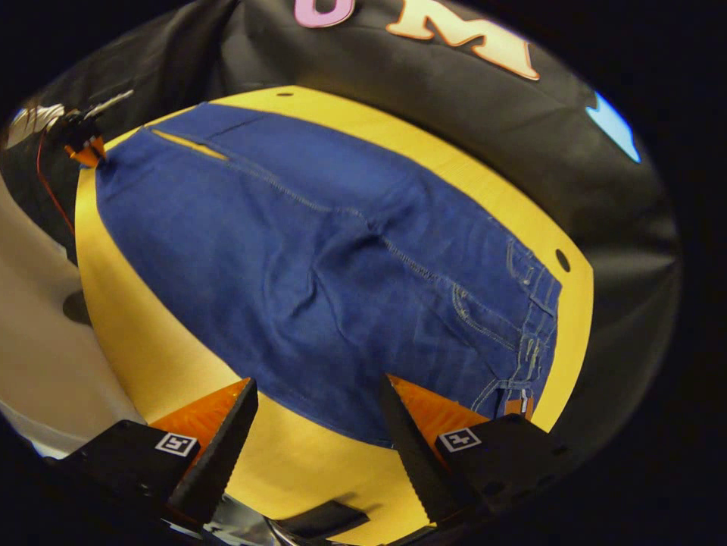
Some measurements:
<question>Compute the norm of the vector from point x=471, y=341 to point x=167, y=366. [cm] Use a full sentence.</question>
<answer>Measured in 3D, the distance from point x=471, y=341 to point x=167, y=366 is 30.3 centimeters.</answer>
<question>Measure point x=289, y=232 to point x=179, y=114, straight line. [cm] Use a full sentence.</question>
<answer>The segment joining point x=289, y=232 and point x=179, y=114 has a length of 57.9 centimeters.</answer>
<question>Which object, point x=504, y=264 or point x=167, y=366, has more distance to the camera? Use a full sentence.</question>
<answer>Measured from the camera, the farther of point x=504, y=264 and point x=167, y=366 is point x=504, y=264.</answer>
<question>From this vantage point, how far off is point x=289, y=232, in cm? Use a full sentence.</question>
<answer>Looking through the camera, point x=289, y=232 is about 24.0 centimeters away.</answer>
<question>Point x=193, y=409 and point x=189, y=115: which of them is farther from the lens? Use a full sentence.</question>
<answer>Checking point x=193, y=409 against point x=189, y=115, the farther from the camera turns out to be point x=189, y=115.</answer>
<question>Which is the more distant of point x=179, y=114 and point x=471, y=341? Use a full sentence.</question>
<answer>When point x=179, y=114 and point x=471, y=341 are compared by camera distance, the farther is point x=179, y=114.</answer>
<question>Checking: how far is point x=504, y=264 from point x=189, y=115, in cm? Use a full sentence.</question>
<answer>As the crow flies, point x=504, y=264 to point x=189, y=115 is 75.2 centimeters.</answer>
